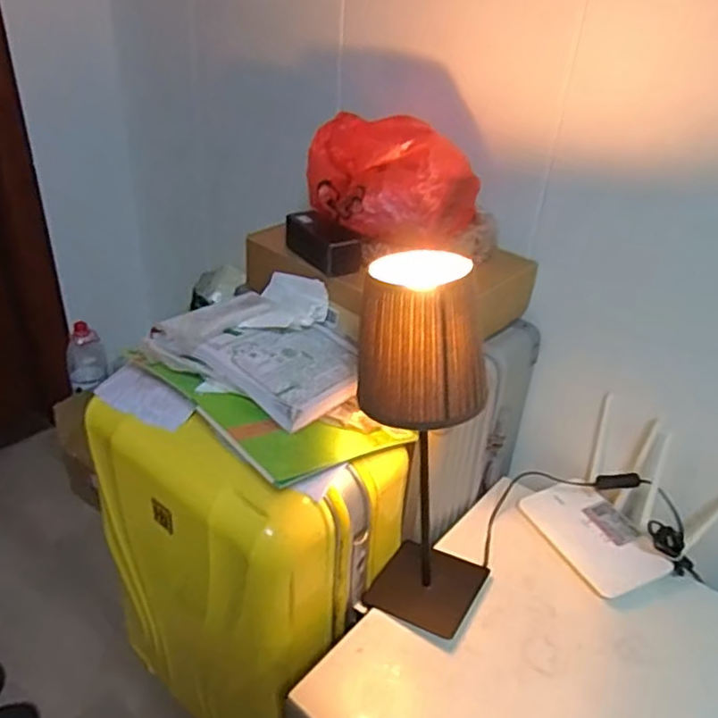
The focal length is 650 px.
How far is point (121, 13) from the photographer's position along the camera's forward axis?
1376mm

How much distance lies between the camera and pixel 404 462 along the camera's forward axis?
85.6cm

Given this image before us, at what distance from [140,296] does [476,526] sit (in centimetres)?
109.1

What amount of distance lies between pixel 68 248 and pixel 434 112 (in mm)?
1026

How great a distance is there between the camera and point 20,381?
1.733 m

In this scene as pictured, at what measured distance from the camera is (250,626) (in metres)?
0.780

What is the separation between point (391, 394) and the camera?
67.0cm

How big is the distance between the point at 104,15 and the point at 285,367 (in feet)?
3.399

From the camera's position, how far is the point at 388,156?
85.1 cm

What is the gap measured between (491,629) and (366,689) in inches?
7.22

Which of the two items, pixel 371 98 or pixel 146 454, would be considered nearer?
pixel 146 454

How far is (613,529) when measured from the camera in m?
0.968

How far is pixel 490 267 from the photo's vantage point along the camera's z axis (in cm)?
92.2

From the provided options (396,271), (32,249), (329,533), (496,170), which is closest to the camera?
(396,271)

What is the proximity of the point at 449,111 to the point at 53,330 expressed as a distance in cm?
120.8

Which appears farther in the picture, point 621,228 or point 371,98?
point 371,98

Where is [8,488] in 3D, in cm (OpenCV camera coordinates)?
(-81.4, 30.0, 150.9)

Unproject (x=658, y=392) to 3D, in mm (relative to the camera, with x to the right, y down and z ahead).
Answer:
(436, 49, 945)

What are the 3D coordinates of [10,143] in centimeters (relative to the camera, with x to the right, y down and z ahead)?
(-76.3, -47.2, 142.2)

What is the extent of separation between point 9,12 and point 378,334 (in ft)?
3.809

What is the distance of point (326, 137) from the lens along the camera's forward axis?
944mm

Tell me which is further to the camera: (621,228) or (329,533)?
(621,228)

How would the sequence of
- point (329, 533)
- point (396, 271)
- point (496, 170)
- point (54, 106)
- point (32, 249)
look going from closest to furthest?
point (396, 271) → point (329, 533) → point (496, 170) → point (54, 106) → point (32, 249)
